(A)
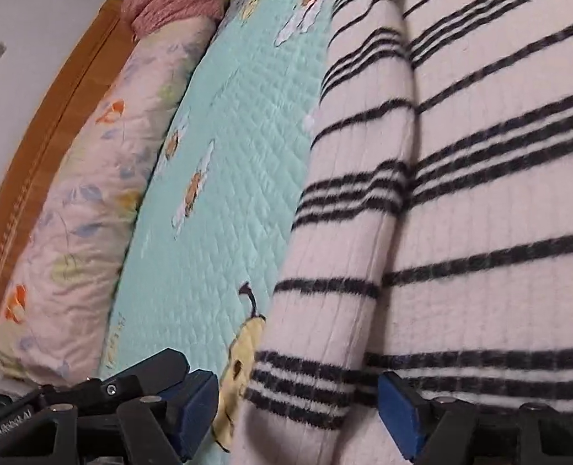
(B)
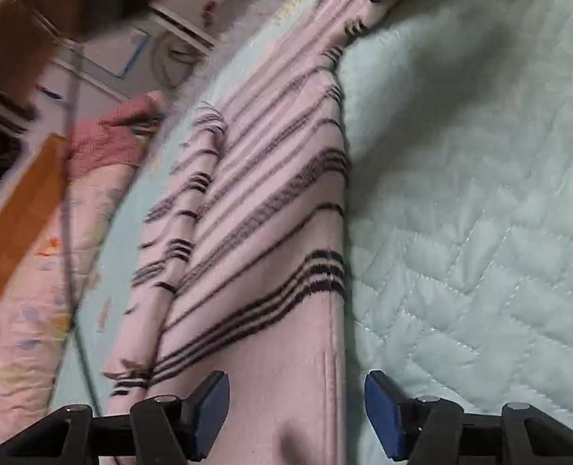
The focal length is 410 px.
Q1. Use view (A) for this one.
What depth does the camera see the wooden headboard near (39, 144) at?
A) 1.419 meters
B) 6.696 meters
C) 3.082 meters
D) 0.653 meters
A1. A

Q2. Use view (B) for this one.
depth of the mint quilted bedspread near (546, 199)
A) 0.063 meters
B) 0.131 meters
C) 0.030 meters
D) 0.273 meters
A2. B

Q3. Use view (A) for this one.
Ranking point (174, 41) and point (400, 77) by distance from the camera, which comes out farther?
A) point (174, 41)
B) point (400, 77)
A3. A

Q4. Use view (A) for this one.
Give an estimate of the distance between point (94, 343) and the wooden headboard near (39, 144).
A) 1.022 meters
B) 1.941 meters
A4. A

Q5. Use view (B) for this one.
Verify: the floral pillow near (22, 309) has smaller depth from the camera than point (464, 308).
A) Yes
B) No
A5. B

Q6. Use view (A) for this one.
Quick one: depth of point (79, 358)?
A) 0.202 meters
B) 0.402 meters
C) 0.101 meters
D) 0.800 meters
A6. D

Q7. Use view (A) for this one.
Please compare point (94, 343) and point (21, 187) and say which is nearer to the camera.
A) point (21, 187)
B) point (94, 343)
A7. B

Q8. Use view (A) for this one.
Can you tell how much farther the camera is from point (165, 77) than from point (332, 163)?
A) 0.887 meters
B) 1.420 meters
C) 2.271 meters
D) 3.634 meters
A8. A

